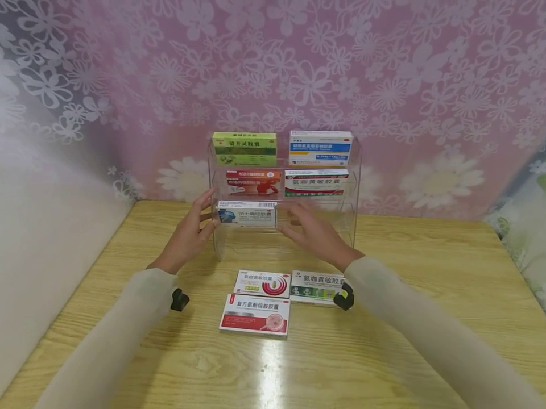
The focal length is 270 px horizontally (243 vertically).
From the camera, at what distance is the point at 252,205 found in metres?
0.58

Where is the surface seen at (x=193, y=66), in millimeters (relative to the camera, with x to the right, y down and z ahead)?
(-133, -260, 470)

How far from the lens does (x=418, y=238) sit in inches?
26.97

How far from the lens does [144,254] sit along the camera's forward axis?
685 millimetres

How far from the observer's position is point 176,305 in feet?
1.62

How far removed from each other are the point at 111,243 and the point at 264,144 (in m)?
0.47

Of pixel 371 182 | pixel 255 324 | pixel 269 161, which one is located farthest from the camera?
pixel 371 182

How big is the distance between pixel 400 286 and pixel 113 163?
0.68 metres

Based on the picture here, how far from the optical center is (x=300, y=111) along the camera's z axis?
528 millimetres

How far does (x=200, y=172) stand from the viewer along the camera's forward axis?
71.5 centimetres

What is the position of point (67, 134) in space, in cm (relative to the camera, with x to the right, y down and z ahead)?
(-37.6, -14.3, 52.6)

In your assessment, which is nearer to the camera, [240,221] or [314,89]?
[314,89]

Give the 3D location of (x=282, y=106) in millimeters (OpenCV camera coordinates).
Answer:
(20, -213, 531)

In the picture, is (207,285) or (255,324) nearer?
(255,324)

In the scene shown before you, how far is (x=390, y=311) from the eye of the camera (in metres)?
0.37

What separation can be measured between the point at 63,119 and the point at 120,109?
0.336 ft

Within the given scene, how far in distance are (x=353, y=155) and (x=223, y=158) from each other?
0.27 meters

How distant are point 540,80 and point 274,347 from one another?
0.70 metres

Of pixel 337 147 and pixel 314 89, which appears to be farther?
pixel 337 147

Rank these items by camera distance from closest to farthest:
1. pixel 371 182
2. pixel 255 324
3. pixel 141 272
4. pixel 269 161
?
pixel 141 272 → pixel 255 324 → pixel 269 161 → pixel 371 182

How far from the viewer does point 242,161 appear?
1.921 feet

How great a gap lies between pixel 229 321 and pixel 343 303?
227mm

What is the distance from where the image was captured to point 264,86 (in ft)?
1.67
